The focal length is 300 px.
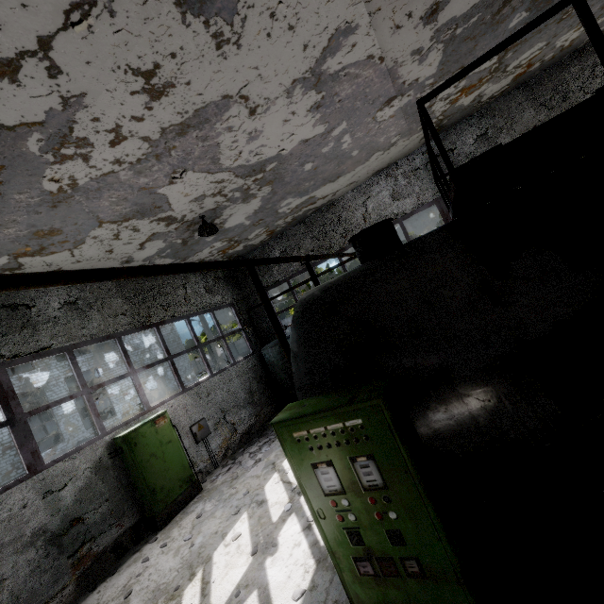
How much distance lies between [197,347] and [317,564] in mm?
8024

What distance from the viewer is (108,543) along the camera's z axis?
6809 millimetres

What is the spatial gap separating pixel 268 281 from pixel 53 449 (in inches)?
1001

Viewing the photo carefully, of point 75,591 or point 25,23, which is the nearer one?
point 25,23

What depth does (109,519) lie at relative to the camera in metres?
6.98

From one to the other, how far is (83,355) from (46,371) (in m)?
3.18

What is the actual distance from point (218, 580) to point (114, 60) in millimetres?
7472

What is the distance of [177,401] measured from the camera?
374 inches

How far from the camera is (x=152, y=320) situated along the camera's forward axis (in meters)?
9.86

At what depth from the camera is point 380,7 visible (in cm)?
427

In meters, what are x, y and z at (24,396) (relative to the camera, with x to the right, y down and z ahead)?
(-35.35, 12.06, 38.41)

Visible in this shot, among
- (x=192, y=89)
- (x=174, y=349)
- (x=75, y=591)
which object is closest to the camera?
(x=192, y=89)

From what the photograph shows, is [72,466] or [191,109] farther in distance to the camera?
[72,466]

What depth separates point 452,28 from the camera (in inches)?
210

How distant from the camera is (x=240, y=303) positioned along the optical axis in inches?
546

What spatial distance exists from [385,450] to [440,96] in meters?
8.44

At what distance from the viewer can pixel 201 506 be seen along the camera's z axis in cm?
764

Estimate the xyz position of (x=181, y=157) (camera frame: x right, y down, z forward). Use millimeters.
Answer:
(-2195, -2642, 5508)

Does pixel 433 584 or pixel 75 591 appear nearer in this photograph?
pixel 433 584

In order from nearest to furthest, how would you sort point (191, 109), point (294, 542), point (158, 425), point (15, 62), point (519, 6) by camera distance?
point (15, 62) → point (191, 109) → point (294, 542) → point (519, 6) → point (158, 425)

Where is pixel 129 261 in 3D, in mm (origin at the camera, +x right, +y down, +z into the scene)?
(-5137, -1196, 9008)

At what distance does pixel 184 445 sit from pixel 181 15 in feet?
30.7

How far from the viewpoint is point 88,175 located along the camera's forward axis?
16.2 feet
